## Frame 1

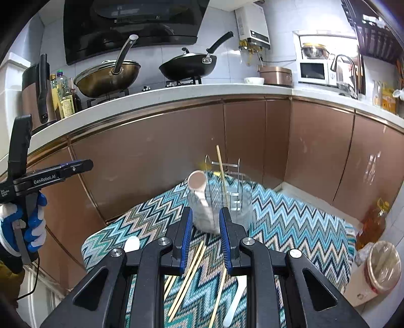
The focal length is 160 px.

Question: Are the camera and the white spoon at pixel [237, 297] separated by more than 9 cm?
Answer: Yes.

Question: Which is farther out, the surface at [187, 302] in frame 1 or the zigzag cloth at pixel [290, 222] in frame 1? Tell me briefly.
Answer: The zigzag cloth at pixel [290, 222] in frame 1, I'd say.

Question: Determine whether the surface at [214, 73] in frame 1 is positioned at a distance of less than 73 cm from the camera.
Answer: No.

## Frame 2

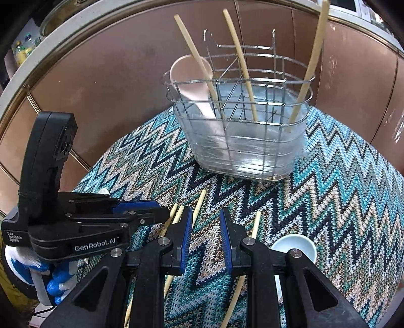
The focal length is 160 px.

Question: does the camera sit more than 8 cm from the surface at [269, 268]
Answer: No.

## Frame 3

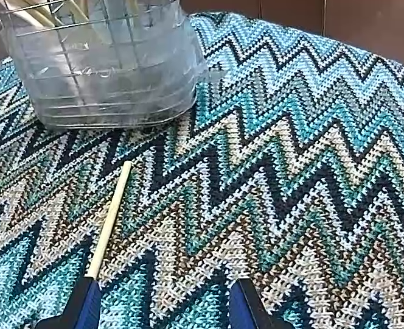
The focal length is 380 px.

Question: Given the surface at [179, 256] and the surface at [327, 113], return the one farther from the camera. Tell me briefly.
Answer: Probably the surface at [327, 113].

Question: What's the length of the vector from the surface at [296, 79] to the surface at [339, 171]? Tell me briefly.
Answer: Around 12.0 cm, point to point.

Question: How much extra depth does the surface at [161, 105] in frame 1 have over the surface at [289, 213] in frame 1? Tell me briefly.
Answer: Just about 6.2 cm.

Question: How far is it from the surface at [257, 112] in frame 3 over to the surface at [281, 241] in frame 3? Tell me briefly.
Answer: Just about 12.2 cm.

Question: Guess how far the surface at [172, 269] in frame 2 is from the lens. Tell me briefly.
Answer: Close to 6.4 cm.

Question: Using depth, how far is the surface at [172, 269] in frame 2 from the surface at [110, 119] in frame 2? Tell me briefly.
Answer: 37.8 cm or so.

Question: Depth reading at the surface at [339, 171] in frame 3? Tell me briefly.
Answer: Maybe 23.4 cm.

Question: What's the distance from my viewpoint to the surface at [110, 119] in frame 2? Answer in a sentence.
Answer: That's 31.9 cm.

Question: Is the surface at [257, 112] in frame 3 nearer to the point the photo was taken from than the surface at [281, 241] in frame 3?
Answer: No.

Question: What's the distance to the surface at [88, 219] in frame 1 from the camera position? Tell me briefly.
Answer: 42.8 cm.

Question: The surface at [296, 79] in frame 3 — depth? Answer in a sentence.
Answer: I'd estimate 32.3 cm.

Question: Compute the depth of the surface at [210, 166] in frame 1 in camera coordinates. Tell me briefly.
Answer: Around 65.8 cm.

